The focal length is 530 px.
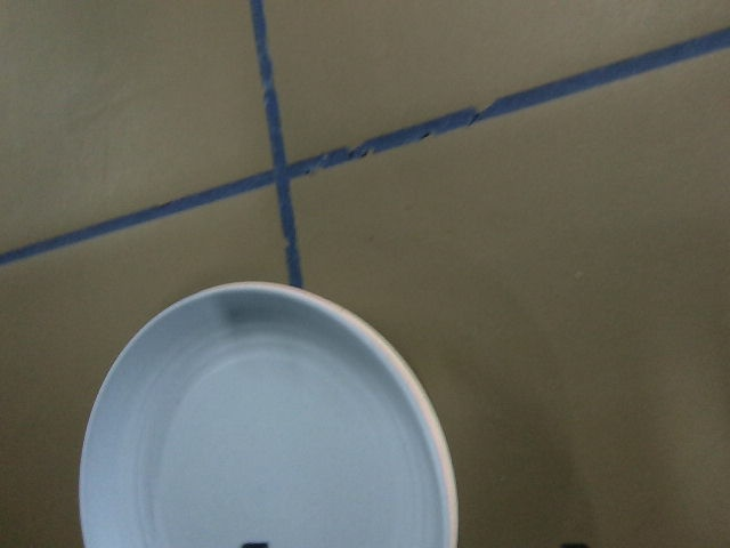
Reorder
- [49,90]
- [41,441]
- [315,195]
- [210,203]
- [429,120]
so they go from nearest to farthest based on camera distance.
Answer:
[429,120], [315,195], [210,203], [41,441], [49,90]

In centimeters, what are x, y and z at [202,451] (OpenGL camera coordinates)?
(-10.2, -11.1, -32.8)

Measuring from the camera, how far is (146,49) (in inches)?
15.41

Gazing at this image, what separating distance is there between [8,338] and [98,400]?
144 mm

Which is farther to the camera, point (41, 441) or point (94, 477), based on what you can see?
point (41, 441)

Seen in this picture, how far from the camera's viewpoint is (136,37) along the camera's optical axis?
1.299 ft

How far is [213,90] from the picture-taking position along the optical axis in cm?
36.6

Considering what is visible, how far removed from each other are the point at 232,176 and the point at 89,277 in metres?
0.138

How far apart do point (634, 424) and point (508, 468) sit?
0.221 feet

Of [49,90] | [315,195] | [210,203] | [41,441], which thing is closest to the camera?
[315,195]

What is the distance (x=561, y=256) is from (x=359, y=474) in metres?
0.161

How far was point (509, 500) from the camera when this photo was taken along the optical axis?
278 mm

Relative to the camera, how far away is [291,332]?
307mm

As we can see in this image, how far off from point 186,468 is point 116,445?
4.9 centimetres

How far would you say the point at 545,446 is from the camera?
27.4 centimetres

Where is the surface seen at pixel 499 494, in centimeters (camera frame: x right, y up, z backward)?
(7.0, -11.8, -28.0)

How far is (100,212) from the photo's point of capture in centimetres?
39.3

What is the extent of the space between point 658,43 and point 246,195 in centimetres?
25.2

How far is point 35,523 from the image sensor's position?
0.387 metres

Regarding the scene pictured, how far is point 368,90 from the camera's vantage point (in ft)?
1.068

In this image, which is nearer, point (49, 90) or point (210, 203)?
point (210, 203)

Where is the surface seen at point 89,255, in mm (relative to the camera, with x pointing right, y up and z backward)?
(-206, 13, -393)

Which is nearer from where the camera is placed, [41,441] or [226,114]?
[226,114]
